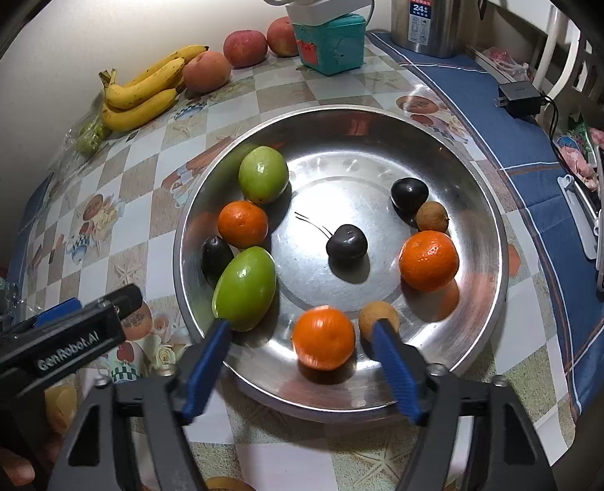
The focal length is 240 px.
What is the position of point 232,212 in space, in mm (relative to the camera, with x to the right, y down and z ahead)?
(-47, -22, 158)

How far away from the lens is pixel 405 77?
0.826 feet

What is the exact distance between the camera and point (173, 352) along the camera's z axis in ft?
0.521

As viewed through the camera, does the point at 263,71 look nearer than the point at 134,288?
No

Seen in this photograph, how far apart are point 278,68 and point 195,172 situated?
0.726ft

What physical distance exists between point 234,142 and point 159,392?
0.188 meters

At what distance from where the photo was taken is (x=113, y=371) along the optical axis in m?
0.155

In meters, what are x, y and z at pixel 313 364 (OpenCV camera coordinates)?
(0.007, 0.067, 0.125)

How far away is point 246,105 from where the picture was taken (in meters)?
0.258

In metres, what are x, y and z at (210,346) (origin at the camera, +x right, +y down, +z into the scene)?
(-0.038, 0.041, 0.088)

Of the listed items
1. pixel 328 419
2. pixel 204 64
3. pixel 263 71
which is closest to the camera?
pixel 328 419

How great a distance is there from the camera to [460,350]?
109mm

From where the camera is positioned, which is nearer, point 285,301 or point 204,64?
point 285,301

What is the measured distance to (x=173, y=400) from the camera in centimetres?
5.9

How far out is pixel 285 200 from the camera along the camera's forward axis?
0.196 m

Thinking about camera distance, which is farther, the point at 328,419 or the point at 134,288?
the point at 134,288

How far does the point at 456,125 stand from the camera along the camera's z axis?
207 millimetres

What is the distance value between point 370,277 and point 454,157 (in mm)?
119

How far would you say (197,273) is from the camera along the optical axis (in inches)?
6.22

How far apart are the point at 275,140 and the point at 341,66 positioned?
18.1 cm

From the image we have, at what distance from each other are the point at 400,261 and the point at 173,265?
15.2 cm

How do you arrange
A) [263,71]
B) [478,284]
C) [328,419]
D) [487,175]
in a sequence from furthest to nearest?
[263,71] → [487,175] → [478,284] → [328,419]

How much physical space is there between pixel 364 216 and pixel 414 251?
5.6 cm
